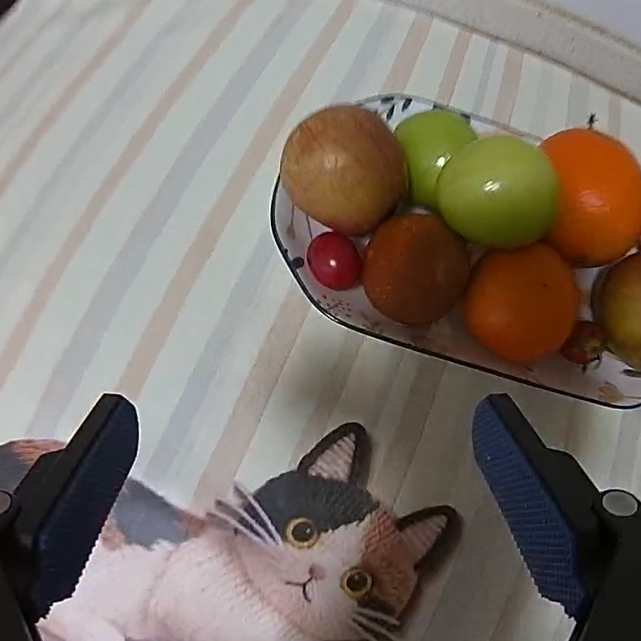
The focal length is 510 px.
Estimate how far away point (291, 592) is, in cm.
21.4
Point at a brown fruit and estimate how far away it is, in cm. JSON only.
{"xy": [415, 267], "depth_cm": 22.7}
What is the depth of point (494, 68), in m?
0.356
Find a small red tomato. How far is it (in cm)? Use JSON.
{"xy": [335, 260], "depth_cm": 24.7}
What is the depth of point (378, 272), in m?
0.234
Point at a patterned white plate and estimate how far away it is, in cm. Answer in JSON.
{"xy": [622, 391], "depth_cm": 23.7}
